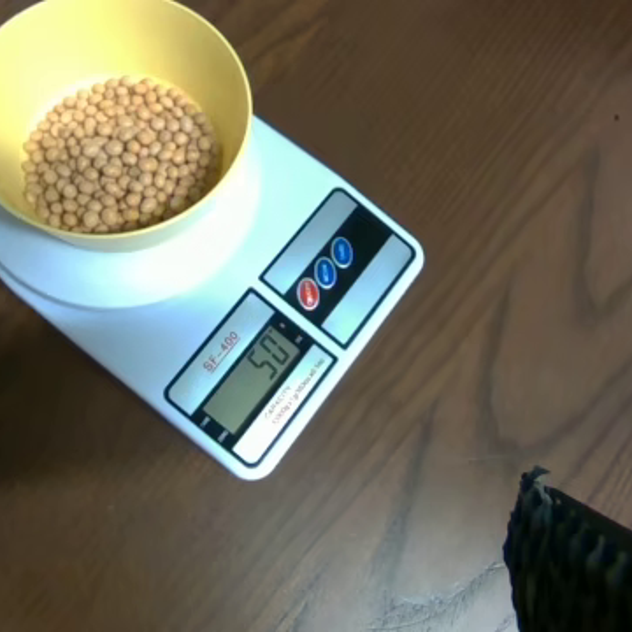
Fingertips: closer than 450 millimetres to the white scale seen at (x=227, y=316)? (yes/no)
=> Yes
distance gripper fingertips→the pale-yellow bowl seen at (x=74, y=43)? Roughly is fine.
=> 25 centimetres
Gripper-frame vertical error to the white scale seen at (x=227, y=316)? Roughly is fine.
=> 5 centimetres down
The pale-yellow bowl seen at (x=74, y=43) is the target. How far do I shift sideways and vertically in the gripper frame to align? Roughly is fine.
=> 8 centimetres to the left and 7 centimetres up
